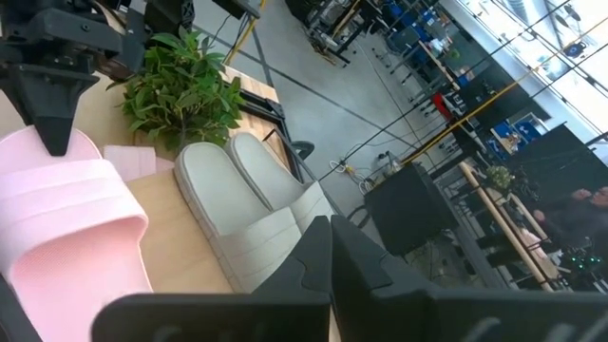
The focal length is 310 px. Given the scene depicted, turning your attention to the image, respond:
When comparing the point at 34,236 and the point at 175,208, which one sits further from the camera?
the point at 175,208

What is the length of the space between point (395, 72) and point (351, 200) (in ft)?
9.78

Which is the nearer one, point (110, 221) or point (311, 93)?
point (110, 221)

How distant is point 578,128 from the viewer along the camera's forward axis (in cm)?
307.4

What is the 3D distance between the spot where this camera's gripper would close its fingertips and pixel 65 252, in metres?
0.23

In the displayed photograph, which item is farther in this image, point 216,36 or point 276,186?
point 216,36

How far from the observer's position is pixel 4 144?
23.5 cm

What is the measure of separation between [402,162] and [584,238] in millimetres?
1609

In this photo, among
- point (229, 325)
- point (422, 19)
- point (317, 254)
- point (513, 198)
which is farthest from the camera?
point (422, 19)

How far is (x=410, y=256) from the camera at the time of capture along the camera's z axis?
8.670ft

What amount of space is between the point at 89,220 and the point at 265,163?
0.27 m

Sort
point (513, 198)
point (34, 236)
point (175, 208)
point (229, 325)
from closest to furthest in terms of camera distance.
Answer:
point (229, 325) < point (34, 236) < point (175, 208) < point (513, 198)

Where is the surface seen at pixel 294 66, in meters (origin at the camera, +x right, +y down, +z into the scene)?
(-0.101, -1.199, 3.541)

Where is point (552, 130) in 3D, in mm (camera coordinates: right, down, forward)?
(2644, -424, 3205)

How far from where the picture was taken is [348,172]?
112.47 inches

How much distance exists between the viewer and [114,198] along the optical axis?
0.843ft

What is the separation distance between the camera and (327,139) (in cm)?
297.0

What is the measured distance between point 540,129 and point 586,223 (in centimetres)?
113.5

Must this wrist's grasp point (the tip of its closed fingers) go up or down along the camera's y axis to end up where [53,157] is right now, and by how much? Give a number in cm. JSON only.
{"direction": "up", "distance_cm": 3.0}

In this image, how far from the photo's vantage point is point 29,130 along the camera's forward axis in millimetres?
246

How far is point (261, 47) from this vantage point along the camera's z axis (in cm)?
331.1

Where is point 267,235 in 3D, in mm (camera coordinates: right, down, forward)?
(-40, 73, 349)

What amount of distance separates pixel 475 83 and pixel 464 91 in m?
0.14

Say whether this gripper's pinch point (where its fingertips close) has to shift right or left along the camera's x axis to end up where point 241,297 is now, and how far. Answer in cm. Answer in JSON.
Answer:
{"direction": "left", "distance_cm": 1.7}

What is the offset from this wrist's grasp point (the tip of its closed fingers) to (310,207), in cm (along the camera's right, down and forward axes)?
(0.0, 3.4, 32.5)

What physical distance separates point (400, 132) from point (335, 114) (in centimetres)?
118.4

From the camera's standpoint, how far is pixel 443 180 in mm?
2838
